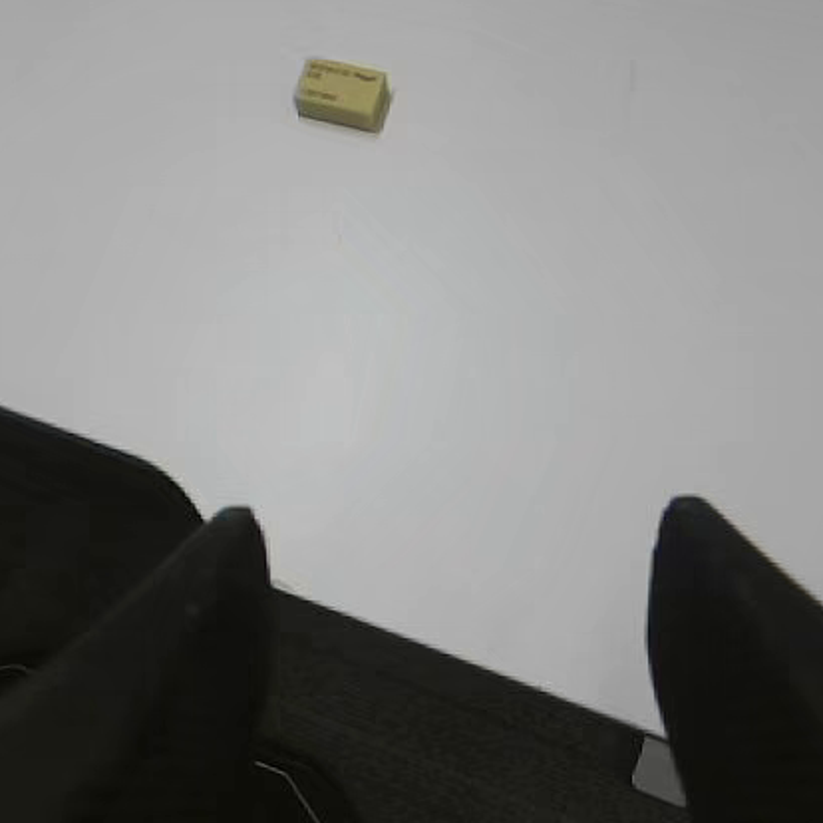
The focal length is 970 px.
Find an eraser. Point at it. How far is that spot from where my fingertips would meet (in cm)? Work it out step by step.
Where the fingertips would meet: at (465, 577), depth ≈ 12.1 cm
Eraser: at (336, 92), depth ≈ 37.1 cm
Ahead = object depth - fingertip depth = 37.1 - 12.1 = 25.0 cm
Right of the fingertips ≈ -5.1 cm
Down from the fingertips ≈ -13.2 cm
Distance = sqrt(ahead^2 + right^2 + down^2) = sqrt(25.0^2 + (-5.1)^2 + (-13.2)^2) = 28.7 cm
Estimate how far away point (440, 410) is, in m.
0.334
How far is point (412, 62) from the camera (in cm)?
38.9
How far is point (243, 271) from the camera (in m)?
0.354
